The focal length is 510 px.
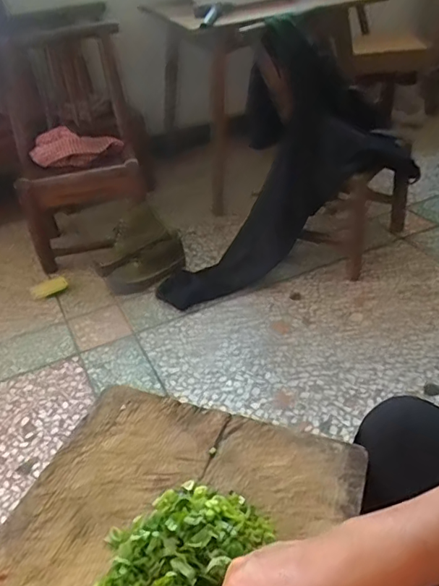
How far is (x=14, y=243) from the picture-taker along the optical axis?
1669mm

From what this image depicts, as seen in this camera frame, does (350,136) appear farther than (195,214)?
No

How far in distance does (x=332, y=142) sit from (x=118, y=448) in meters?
0.906

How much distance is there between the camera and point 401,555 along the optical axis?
298 millimetres

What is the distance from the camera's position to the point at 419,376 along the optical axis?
3.661 ft

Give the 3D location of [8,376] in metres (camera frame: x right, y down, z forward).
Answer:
(-0.512, 0.202, 1.221)

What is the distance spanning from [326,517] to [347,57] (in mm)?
1536

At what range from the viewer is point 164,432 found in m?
0.585

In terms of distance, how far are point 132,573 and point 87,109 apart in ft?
4.553

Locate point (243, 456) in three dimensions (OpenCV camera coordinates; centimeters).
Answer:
(2.6, 17.6, 54.6)

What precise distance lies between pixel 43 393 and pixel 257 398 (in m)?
0.495

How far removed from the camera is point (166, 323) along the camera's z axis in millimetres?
1323

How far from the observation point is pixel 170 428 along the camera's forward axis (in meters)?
0.587

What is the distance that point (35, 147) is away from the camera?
1.467 m

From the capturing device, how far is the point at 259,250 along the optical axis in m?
1.607

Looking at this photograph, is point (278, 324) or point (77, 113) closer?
point (278, 324)

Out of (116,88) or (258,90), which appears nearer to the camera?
(258,90)

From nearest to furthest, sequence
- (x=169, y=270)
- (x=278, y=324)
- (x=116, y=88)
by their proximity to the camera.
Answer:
(x=278, y=324), (x=169, y=270), (x=116, y=88)

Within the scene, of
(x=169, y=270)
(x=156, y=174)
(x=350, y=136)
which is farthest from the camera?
(x=156, y=174)

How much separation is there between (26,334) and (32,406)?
254 millimetres

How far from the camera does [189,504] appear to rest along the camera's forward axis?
18.75 inches

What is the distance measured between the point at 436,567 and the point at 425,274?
1153 millimetres

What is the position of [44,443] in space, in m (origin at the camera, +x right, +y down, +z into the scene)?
(-0.369, 0.316, 1.065)
